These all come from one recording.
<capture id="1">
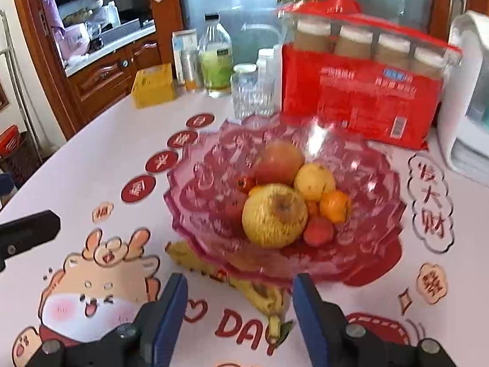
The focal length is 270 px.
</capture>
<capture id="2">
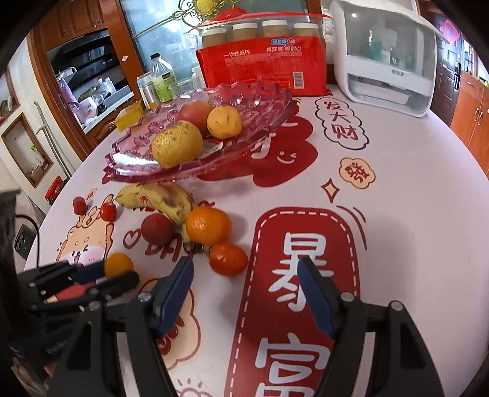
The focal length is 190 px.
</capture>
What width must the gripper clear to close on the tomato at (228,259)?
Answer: 30 millimetres
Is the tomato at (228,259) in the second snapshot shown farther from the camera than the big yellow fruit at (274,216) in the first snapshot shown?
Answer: no
